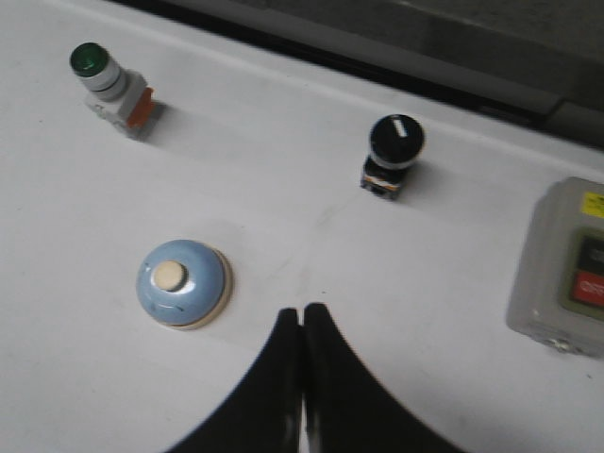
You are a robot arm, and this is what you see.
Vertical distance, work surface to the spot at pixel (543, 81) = 2.6 inches
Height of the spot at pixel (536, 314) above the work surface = 1.9 inches
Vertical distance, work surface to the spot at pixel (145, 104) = 1.0 inches
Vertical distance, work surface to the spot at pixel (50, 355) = 0.0 inches
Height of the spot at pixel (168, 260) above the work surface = 1.5 inches
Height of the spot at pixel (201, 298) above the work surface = 1.1 inches
